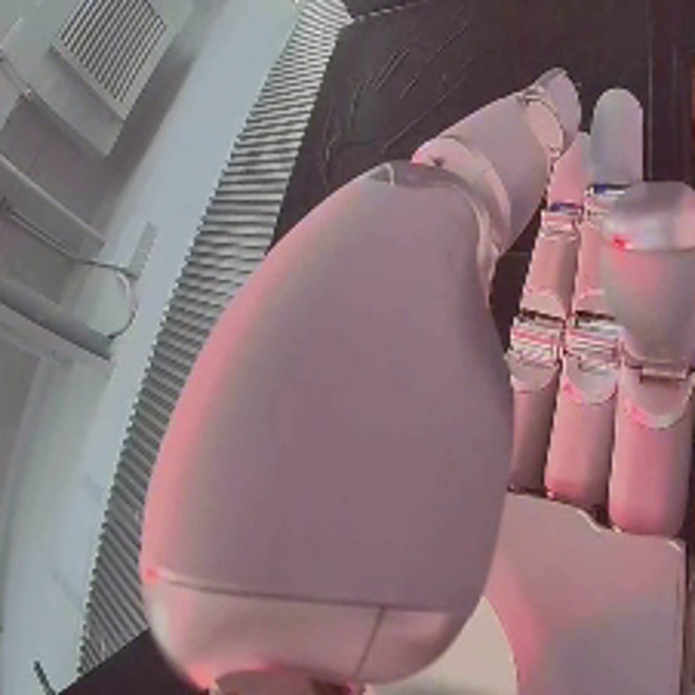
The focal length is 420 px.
how far is it the spot at pixel <490, 53> to the spot at pixel <401, 109>
Report lengths in cm. Answer in a sentence. Answer: A straight line from the spot at pixel <490, 53> to the spot at pixel <401, 109> would be 27 cm long.
Measure how much further back the spot at pixel <222, 124> is relative to the spot at pixel <321, 176>. Report lengths in cm. Answer in a sentence. Answer: Along the optical axis, the spot at pixel <222, 124> is offset behind the spot at pixel <321, 176> by 58 cm.
How far is the spot at pixel <93, 293> beyond the spot at pixel <490, 53> as seen from the camera, in cm? Answer in a sentence. Answer: The depth offset of the spot at pixel <93, 293> relative to the spot at pixel <490, 53> is 89 cm.
Does the spot at pixel <364, 13> lie farther from the camera than the spot at pixel <401, 109>? Reply YES or NO. Answer: YES
